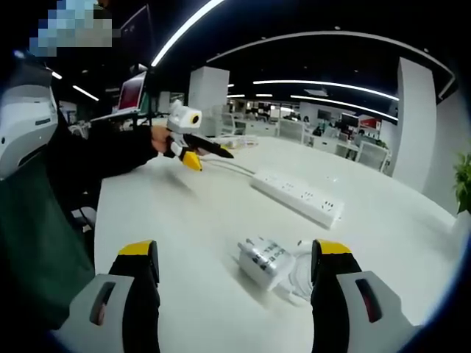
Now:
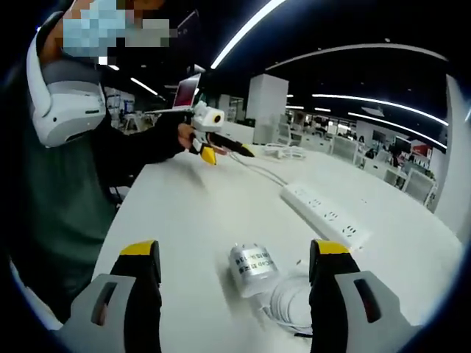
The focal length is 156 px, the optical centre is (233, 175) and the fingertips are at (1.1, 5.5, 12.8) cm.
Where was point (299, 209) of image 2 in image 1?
[273, 194]
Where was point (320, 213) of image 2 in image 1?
[296, 195]
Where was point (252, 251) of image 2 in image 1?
[262, 246]
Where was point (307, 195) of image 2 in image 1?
[278, 181]
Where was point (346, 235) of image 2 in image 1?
[326, 210]
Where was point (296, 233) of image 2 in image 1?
[281, 218]
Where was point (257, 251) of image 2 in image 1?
[266, 244]
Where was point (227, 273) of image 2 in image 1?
[240, 273]
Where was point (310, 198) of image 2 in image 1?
[282, 183]
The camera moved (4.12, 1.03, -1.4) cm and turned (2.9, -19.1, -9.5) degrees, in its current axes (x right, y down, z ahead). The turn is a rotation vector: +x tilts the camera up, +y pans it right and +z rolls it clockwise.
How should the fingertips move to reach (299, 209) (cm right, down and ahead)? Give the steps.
Match in image 1: (273, 194)
Lens distortion: too large to triangulate
Depth by eye: about 27.3 cm
Right of the camera: about 12.6 cm
Down from the camera: about 6.4 cm
From the fingertips = (right, down, depth) - fingertips = (12.6, 6.4, 27.3) - (1.1, 5.5, 12.8) = (11.5, 0.9, 14.5) cm
Between the fingers? no
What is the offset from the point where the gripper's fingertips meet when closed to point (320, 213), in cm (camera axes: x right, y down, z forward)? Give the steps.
Match in image 1: (296, 195)
Lens distortion: too large to triangulate
Depth by eye: about 22.9 cm
Right of the camera: about 14.7 cm
Down from the camera: about 6.5 cm
From the fingertips = (right, down, depth) - fingertips = (14.7, 6.5, 22.9) - (1.1, 5.5, 12.8) = (13.6, 1.0, 10.1) cm
Between the fingers? no
